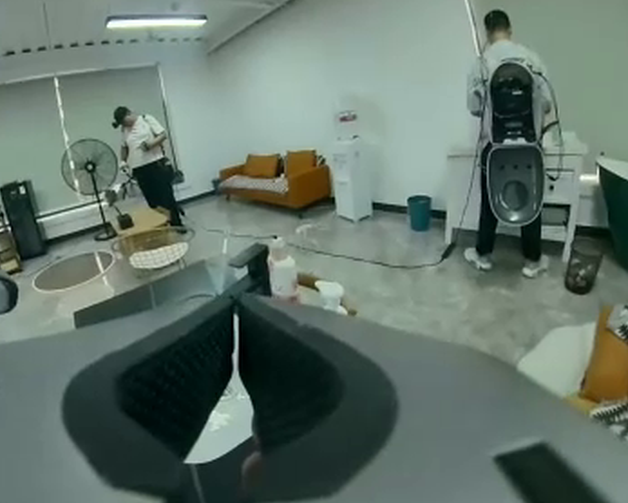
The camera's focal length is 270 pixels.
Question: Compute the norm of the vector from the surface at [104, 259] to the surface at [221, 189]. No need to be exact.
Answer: The distance separating the surface at [104, 259] and the surface at [221, 189] is roughly 2.5 meters.

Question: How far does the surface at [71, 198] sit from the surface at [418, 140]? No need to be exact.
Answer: Taking depth into account, the surface at [418, 140] and the surface at [71, 198] are 4.5 meters apart.

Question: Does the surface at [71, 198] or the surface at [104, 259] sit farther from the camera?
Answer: Out of the surface at [71, 198] and the surface at [104, 259], the one further from the camera is the surface at [71, 198].

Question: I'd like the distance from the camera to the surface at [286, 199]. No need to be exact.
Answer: From where the picture was taken, the surface at [286, 199] is about 3.1 meters away.

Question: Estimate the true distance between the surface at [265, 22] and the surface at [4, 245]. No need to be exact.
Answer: The actual distance between the surface at [265, 22] and the surface at [4, 245] is close to 4.6 meters.

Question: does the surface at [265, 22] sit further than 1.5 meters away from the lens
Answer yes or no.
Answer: Yes

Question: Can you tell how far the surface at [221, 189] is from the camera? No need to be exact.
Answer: The surface at [221, 189] lies at roughly 4.0 meters from the camera.

